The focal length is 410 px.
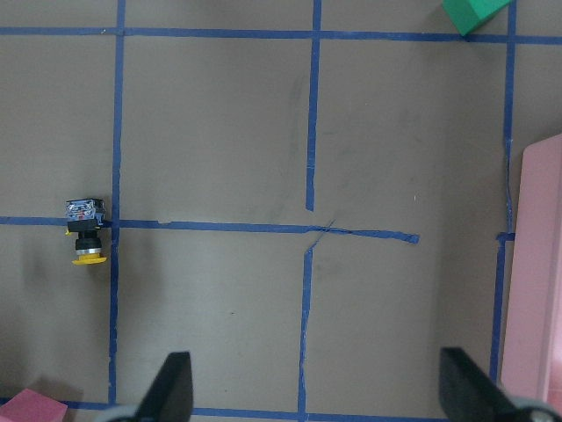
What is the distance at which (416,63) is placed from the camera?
0.49m

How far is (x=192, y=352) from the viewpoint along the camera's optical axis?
0.52 metres

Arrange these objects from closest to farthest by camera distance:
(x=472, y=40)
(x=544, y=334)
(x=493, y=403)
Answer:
(x=493, y=403)
(x=544, y=334)
(x=472, y=40)

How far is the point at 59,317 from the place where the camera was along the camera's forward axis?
0.52m

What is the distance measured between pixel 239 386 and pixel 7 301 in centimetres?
31.6

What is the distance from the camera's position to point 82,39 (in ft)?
1.65

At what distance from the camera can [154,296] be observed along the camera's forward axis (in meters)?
0.51

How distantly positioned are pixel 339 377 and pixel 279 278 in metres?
0.14

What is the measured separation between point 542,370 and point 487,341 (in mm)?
93

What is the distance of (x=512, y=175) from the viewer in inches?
19.40

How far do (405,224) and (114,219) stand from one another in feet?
1.19

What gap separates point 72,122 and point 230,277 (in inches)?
10.86

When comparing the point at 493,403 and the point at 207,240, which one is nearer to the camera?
the point at 493,403

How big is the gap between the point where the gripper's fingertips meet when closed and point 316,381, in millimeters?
384

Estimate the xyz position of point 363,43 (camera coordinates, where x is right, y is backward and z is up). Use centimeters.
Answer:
(9.9, -49.1, 20.3)

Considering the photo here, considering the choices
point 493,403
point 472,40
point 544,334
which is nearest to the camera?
point 493,403

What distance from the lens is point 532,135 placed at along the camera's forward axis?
49.0cm

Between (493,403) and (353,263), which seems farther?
(353,263)

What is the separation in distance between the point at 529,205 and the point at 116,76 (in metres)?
0.52

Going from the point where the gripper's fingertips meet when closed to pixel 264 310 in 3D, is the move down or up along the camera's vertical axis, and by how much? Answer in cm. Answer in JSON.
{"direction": "down", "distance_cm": 6.5}

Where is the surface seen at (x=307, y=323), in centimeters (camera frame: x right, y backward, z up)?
(3.2, -50.8, -13.9)

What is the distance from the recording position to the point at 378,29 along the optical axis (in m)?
0.49

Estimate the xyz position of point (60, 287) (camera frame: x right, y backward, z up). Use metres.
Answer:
(-0.282, -0.518, -0.095)

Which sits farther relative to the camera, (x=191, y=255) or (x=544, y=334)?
(x=191, y=255)

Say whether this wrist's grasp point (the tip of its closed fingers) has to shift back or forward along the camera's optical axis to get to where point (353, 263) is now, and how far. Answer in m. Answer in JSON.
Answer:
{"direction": "forward", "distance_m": 0.343}

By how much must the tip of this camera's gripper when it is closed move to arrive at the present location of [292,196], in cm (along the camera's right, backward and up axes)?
(0.1, -34.2, 7.7)

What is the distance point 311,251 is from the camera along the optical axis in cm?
50.5
